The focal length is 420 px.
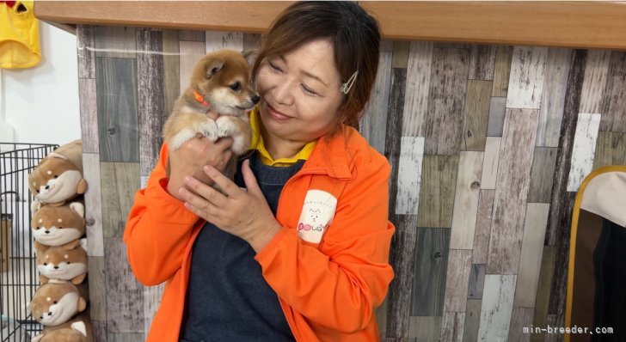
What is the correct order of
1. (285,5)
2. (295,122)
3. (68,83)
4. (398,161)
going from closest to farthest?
1. (295,122)
2. (285,5)
3. (398,161)
4. (68,83)

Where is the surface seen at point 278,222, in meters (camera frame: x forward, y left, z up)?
(0.95, 0.08, -0.12)

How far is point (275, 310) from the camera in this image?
102 cm

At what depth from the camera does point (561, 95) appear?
4.85ft

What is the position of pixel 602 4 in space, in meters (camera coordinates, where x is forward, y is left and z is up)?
(1.29, -0.88, 0.51)

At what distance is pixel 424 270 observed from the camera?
1.58 meters

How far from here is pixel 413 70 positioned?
55.9 inches

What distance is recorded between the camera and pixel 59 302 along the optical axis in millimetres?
1396

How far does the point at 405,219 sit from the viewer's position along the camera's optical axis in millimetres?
1531

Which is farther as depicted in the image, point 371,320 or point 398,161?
point 398,161

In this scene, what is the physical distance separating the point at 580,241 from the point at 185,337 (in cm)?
121

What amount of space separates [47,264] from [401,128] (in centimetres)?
128

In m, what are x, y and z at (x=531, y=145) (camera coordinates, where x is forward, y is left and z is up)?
(1.50, -0.78, 0.09)

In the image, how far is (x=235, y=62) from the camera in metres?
0.89

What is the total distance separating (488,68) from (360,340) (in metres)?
0.98

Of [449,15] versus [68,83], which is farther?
[68,83]

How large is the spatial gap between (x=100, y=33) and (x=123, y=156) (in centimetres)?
39

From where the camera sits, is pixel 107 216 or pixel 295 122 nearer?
pixel 295 122

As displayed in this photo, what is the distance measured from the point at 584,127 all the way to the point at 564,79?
0.19 metres

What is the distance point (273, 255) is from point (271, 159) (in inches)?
11.2

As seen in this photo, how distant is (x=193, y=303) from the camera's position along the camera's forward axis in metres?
1.04

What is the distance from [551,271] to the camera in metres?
1.61

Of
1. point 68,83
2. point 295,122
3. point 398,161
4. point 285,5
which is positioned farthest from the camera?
point 68,83
